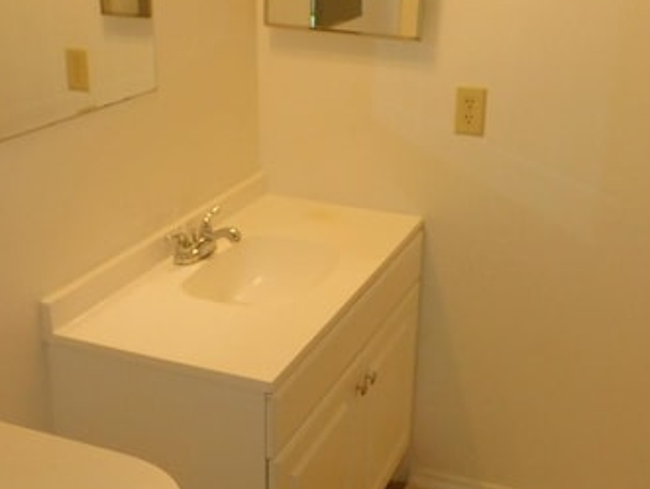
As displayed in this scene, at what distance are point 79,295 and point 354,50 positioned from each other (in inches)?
36.4

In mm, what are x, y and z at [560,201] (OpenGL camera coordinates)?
(565, 103, -2161)

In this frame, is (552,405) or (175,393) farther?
(552,405)

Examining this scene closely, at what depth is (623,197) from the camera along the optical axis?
2.10 metres

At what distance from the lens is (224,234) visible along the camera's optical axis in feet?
6.76

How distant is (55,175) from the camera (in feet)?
5.41

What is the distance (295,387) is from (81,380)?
41cm

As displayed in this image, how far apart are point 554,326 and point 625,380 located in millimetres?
221

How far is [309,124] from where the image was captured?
2325 mm

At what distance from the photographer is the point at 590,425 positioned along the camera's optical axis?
7.69 ft

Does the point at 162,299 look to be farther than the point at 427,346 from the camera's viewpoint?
No

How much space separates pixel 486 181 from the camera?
7.26ft

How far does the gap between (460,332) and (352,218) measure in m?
0.42

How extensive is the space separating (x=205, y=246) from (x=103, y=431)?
483 mm

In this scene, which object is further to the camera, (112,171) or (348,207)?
(348,207)

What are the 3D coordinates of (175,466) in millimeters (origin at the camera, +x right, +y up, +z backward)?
(-271, -404, -1659)

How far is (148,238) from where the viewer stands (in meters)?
1.95

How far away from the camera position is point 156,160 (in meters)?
1.94

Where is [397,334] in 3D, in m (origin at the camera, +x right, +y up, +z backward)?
(0.18, -0.22, -2.21)

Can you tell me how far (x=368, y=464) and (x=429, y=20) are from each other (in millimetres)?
1046

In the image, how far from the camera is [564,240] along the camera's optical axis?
7.19 ft
